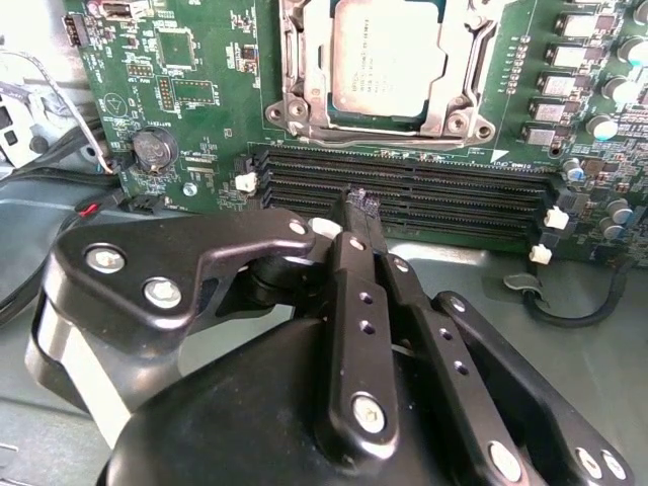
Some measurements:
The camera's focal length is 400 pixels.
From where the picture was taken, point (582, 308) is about 18 cm away.
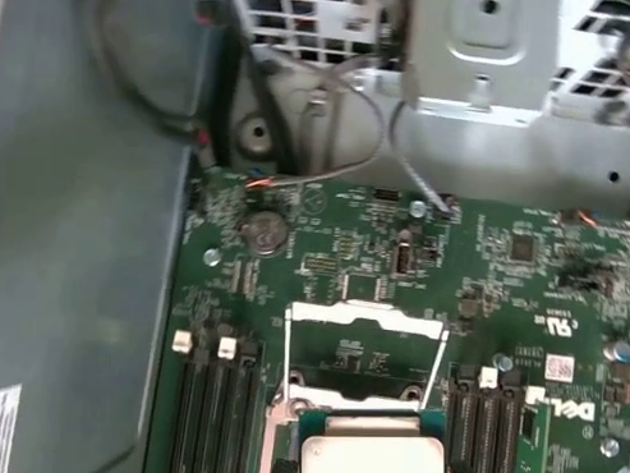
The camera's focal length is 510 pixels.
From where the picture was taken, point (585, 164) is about 26 cm away.
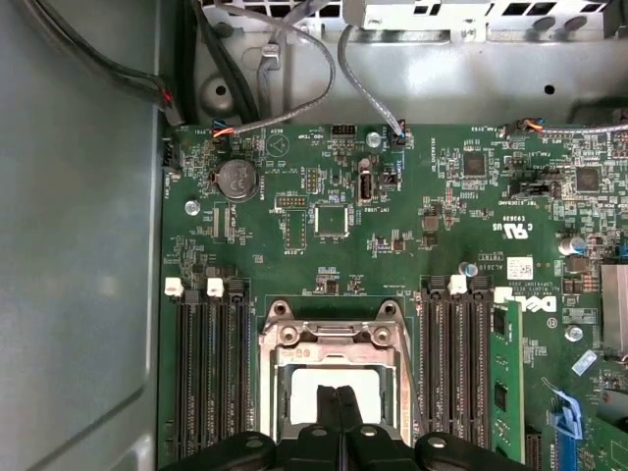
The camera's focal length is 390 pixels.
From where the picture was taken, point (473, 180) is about 20 cm away.
